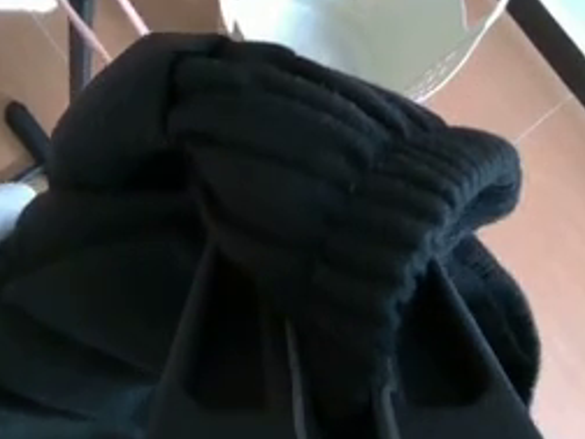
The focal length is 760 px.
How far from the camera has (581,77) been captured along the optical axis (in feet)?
5.17

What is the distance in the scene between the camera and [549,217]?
1515 mm

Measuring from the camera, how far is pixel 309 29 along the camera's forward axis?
1457 millimetres

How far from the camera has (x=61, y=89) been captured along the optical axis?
131.9 cm

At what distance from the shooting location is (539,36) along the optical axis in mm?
1589

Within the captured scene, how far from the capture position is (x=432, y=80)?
1.21 metres
